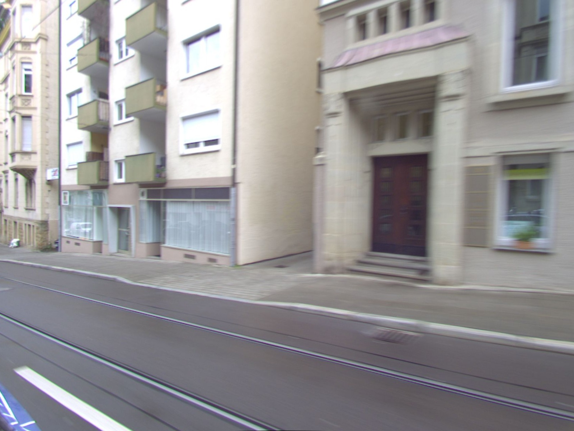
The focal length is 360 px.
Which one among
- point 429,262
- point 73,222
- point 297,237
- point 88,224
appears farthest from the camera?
point 73,222

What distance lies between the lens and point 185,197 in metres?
12.7

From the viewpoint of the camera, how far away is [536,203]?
7010 mm

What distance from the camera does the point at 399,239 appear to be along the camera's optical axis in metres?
8.80

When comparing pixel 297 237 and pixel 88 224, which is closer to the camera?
pixel 297 237

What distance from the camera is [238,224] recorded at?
11.0m

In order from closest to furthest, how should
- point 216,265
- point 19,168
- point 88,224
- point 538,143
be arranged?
point 538,143 < point 216,265 < point 88,224 < point 19,168

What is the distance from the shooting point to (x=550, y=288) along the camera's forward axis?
6234 mm

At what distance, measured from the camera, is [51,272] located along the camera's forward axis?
11.9 m

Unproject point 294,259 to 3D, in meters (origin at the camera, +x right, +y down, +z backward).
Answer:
(0.25, 1.47, -12.19)

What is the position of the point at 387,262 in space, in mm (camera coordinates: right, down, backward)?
(2362, 1075, -8481)

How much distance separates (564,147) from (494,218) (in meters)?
1.58

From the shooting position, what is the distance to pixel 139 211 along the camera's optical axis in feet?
47.9

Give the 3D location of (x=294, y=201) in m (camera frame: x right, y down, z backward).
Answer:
(0.28, -0.49, -13.22)

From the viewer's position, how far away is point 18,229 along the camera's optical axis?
2629cm

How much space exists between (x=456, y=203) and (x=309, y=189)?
731 centimetres

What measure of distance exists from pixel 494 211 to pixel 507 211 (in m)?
0.53

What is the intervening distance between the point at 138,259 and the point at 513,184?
40.8ft

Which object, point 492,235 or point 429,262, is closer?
point 492,235

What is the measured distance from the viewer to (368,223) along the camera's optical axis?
9056 mm

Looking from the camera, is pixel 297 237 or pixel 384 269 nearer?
pixel 384 269

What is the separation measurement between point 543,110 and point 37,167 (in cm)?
2628

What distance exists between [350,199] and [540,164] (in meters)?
3.80
